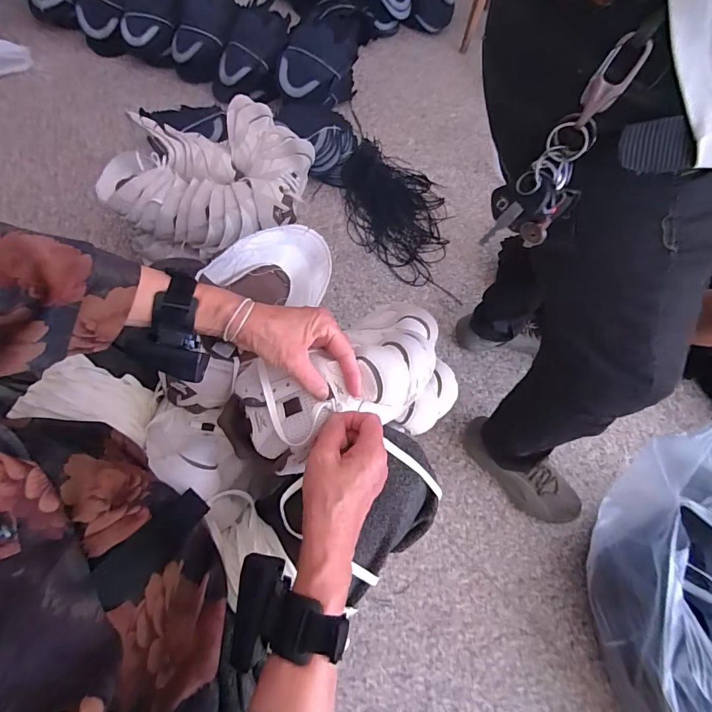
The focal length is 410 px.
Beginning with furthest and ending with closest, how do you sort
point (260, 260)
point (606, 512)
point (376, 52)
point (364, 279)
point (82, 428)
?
point (376, 52) > point (364, 279) > point (606, 512) > point (260, 260) > point (82, 428)

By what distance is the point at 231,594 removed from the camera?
1.304ft

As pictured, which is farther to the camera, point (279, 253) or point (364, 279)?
point (364, 279)

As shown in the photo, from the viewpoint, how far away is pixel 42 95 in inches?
48.10

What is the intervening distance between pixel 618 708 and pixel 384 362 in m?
0.862

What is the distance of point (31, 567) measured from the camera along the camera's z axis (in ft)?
0.791

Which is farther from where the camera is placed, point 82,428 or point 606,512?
point 606,512

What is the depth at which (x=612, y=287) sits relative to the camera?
41.2cm

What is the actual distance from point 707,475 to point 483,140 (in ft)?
3.578

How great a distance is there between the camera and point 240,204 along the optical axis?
83.2 cm

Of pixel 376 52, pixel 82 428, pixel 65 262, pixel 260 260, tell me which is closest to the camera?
pixel 65 262

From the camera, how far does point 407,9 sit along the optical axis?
142.7 cm

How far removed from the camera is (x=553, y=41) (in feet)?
0.892

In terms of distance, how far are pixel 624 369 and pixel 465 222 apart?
0.815 metres

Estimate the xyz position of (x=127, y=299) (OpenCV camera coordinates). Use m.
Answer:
(-0.191, -0.049, 0.325)

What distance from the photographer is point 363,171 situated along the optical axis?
1.205 metres

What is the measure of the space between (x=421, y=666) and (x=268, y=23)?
67.31 inches

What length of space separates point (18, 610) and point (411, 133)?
1.457m

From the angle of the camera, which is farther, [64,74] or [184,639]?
[64,74]

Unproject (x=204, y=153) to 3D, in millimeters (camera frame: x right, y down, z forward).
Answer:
(-365, -488, 902)

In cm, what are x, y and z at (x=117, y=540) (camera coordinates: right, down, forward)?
(-18.4, 13.8, 31.7)

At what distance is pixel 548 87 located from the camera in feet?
0.933

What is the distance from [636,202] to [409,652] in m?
0.823
